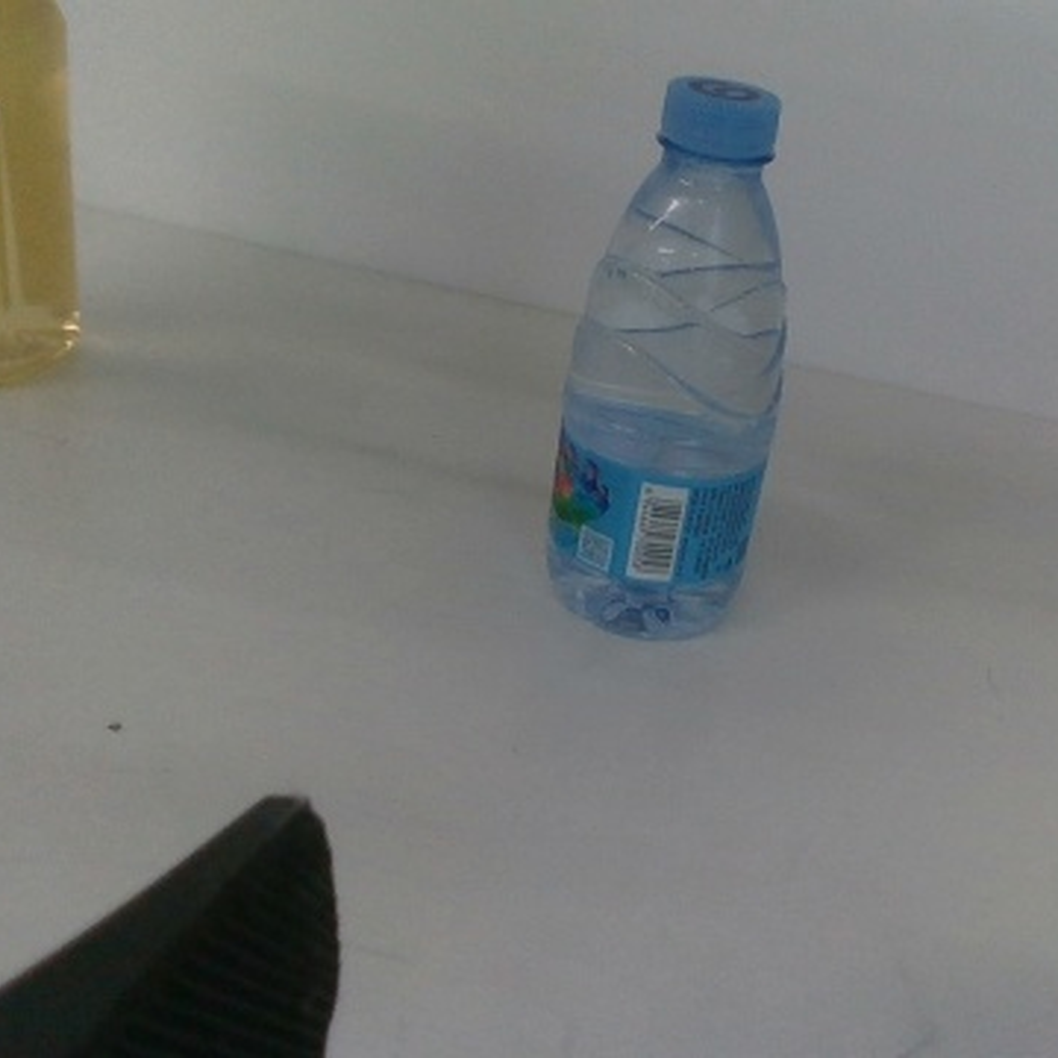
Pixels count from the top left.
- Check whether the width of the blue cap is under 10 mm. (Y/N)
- N
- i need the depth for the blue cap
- 351 mm
